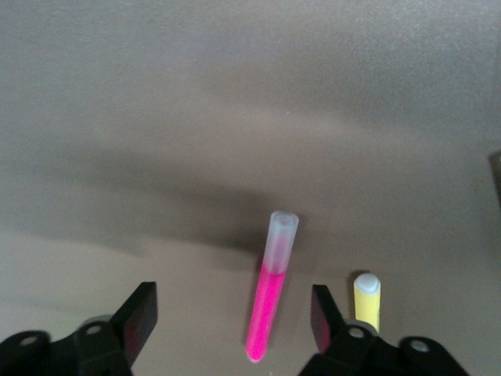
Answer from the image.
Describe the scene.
Two black gripper fingers reach in from the bottom of the view over a plain grey surface. A bright pink tube with a pale, translucent end lies between them, and a yellow one with a whitish end is partly hidden behind the right finger. A bit of something dark shows at the right edge.

What is the depth value of the pink marker at (x=268, y=302), in cm? Use a full sentence.
The distance from the camera to the pink marker at (x=268, y=302) comes out to 19.6 centimeters.

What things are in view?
Pink tube, yellow tube, black gripper fingers, grey surface, dark object at right edge

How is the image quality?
The image is slightly soft and grainy, with dim, uneven light and soft shadows on the surface.

the pink marker at (x=268, y=302) how wide
I need it in cm. Use a full sentence.
The width of the pink marker at (x=268, y=302) is 1.5 centimeters.

